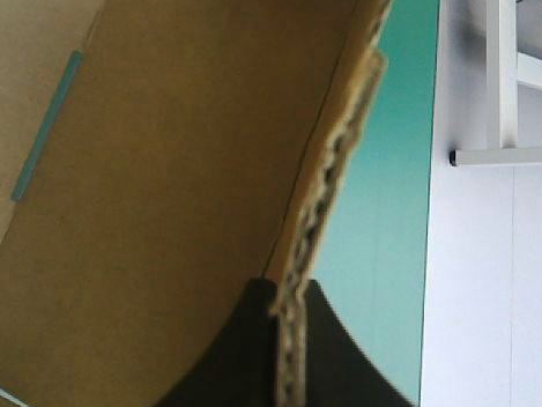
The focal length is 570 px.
viewer distance to pixel (410,51)	38.9 cm
front-most of pixel (215,349), pixel (529,109)	pixel (215,349)
3D distance between pixel (410,51) and pixel (215,349)	34.1 cm
lens-to-pixel (365,327) distance	36.4 cm
pixel (510,241) depth (from camera)	186.6 cm
